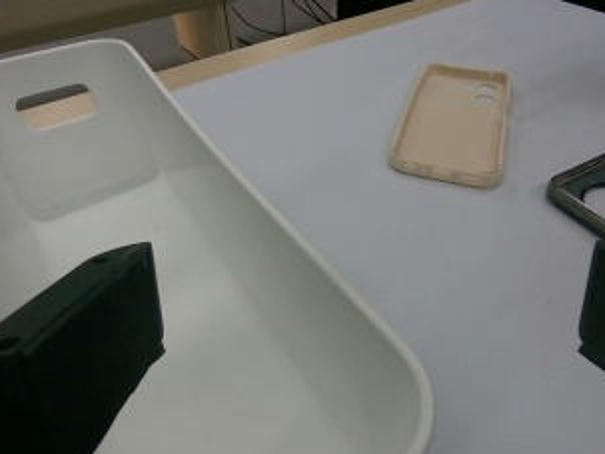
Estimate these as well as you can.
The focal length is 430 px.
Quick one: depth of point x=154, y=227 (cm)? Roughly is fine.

28 centimetres

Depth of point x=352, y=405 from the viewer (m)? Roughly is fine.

0.16 metres

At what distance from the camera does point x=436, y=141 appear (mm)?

336 millimetres

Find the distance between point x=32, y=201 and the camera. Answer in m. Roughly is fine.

0.28 metres

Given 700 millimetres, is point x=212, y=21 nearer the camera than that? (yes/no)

no

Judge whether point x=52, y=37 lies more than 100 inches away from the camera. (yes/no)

no

